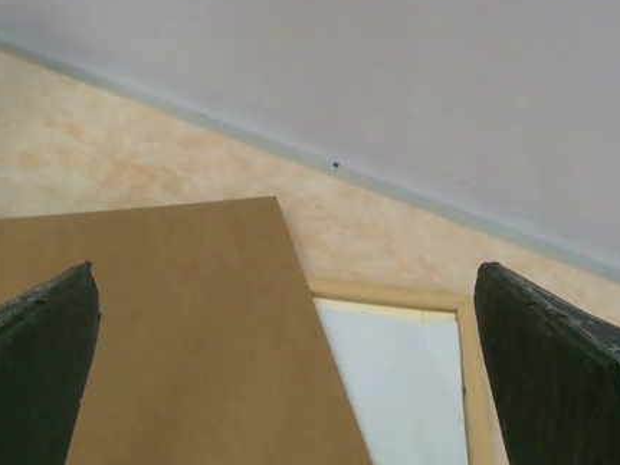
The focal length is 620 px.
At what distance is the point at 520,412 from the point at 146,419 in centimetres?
40.7

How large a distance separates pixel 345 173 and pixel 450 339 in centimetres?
20.5

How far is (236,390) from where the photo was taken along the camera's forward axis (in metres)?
0.505

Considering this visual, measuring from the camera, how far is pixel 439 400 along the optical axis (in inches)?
20.71

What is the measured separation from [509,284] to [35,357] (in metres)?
0.093

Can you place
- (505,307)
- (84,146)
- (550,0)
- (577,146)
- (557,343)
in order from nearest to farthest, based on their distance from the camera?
(557,343), (505,307), (550,0), (577,146), (84,146)

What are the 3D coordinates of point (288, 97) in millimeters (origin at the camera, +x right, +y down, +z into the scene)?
(-22, -138, 626)

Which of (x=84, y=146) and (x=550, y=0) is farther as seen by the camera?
(x=84, y=146)

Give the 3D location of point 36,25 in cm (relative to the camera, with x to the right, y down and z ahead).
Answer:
(-30.1, -22.8, 66.6)

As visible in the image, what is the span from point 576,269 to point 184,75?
1.468 ft

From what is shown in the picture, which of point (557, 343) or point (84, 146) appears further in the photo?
point (84, 146)

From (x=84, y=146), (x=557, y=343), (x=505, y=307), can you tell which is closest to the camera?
(x=557, y=343)

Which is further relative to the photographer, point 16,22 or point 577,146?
point 16,22

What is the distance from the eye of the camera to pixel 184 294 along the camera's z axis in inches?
21.43

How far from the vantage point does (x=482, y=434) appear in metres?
0.516

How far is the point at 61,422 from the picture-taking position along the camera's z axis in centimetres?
12.5

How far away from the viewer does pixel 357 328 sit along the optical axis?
55.2 cm

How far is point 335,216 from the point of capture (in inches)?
24.33

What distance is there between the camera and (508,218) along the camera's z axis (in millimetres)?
644

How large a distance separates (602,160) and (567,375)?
0.515m

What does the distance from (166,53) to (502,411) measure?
0.581 meters

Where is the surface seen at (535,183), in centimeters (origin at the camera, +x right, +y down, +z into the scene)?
(21.9, -4.8, 60.3)

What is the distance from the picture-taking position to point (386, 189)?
25.71 inches
